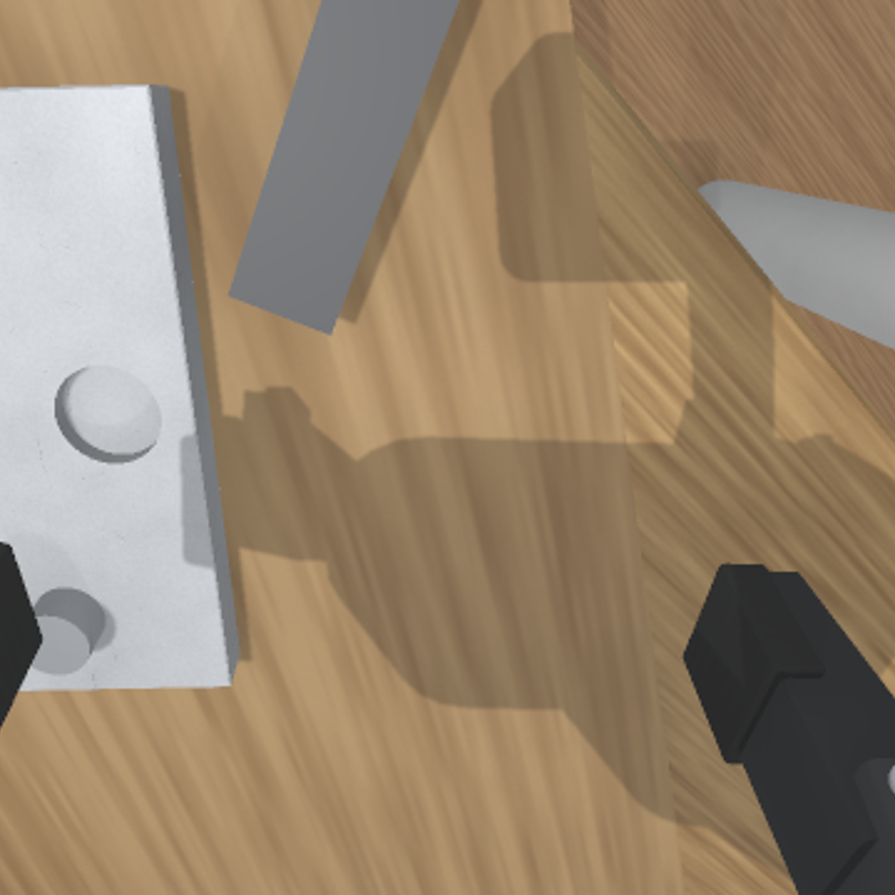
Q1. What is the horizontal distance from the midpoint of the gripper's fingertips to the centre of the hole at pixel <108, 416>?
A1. 6.1 cm

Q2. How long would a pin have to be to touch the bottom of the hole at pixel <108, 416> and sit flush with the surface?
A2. 0.5 cm

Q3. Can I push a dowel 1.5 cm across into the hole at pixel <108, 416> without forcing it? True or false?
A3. True

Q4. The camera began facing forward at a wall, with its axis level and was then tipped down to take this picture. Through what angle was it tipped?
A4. 65 degrees

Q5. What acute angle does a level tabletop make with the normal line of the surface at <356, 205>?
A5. 90 degrees

